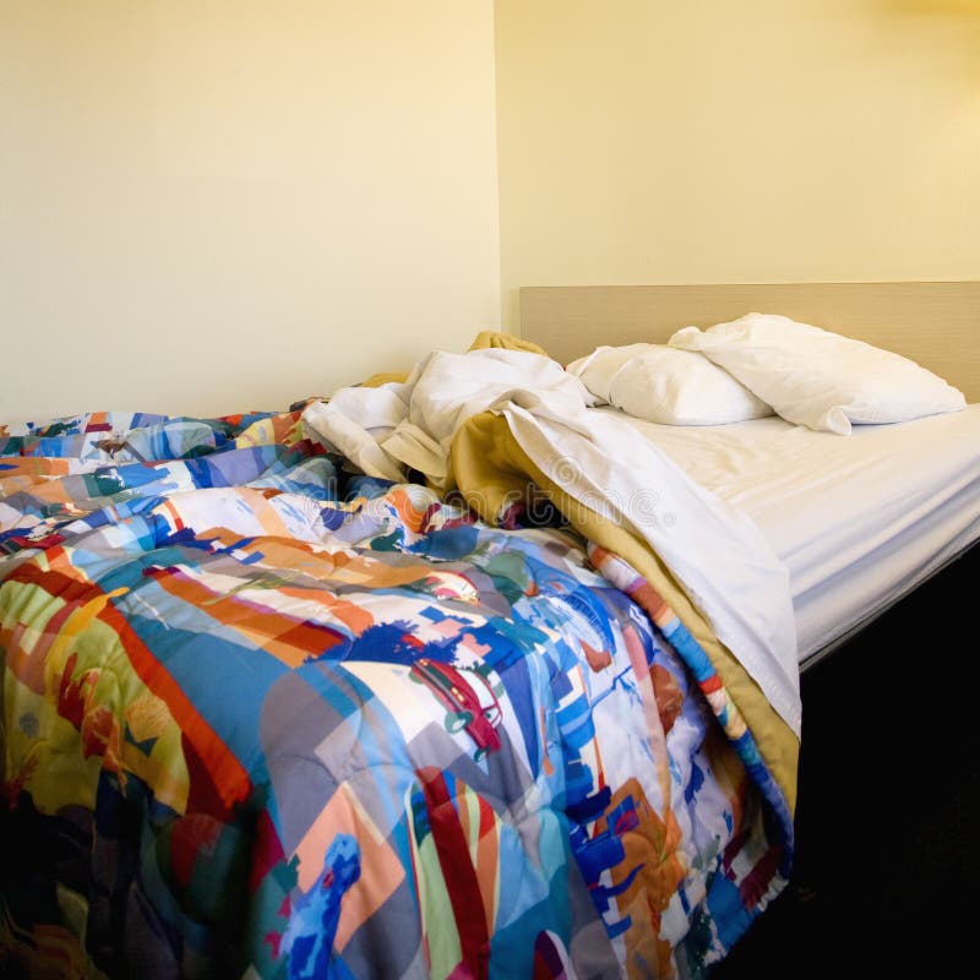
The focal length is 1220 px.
Could you estimate how far the crumpled white sheet at pixel column 586, row 477 is from the camera in metres?
2.91
